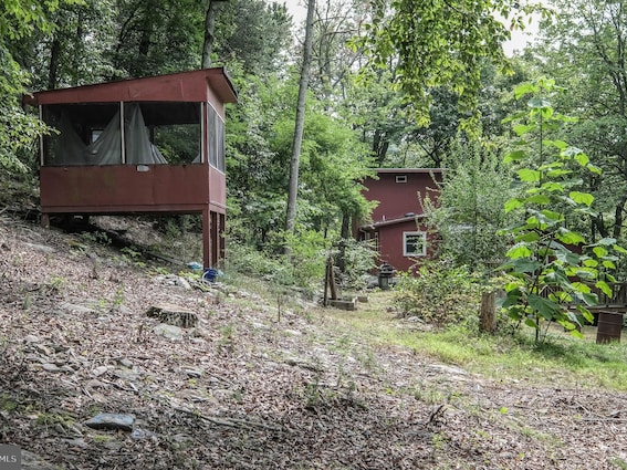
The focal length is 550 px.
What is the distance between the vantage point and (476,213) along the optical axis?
1531 centimetres

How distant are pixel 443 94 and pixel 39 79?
71.9ft

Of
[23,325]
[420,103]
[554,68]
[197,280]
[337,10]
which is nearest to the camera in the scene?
[23,325]

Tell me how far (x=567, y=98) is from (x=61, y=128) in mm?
17652

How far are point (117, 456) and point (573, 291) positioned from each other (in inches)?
258

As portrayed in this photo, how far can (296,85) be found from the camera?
1907 cm

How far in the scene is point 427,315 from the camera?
37.2 feet

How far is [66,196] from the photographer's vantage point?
1099cm

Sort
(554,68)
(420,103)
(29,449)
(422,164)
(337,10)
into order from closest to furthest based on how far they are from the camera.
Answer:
(29,449), (420,103), (554,68), (337,10), (422,164)

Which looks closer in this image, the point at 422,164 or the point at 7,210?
the point at 7,210

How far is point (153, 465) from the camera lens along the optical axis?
2840 millimetres

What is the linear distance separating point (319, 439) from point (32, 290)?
3957 millimetres

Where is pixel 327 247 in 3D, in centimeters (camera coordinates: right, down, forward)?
(38, 32, 1459)

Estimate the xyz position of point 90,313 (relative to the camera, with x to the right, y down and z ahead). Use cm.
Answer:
(-235, 83, 572)

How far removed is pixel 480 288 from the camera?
1128cm

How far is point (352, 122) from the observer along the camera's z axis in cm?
2097

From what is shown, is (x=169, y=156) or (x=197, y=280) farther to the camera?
(x=169, y=156)

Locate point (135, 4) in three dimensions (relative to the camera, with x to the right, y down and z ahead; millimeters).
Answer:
(-5786, -7475, 17724)

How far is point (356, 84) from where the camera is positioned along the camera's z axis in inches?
232

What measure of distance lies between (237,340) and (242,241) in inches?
426

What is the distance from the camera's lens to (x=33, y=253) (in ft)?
27.4

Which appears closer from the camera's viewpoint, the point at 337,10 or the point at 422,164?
the point at 337,10

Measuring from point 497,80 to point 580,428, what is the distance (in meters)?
29.5
